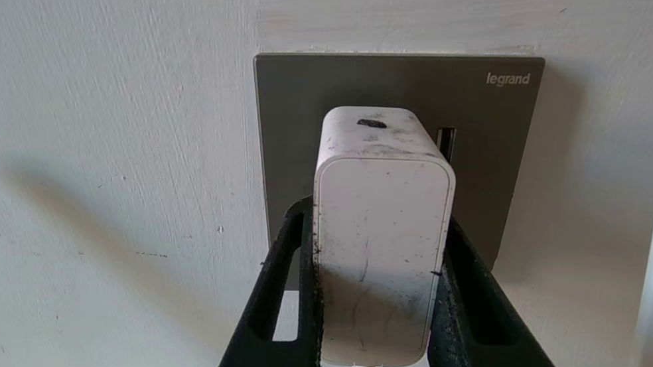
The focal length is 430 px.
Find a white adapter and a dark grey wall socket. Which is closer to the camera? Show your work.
White adapter: pixel (384, 173), depth ≈ 9.0 cm
Dark grey wall socket: pixel (470, 93), depth ≈ 13.3 cm
Comparison: 9.0 < 13.3
Closer: white adapter
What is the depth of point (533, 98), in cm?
13.4
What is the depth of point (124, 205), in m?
0.163
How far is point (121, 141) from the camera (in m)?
0.150
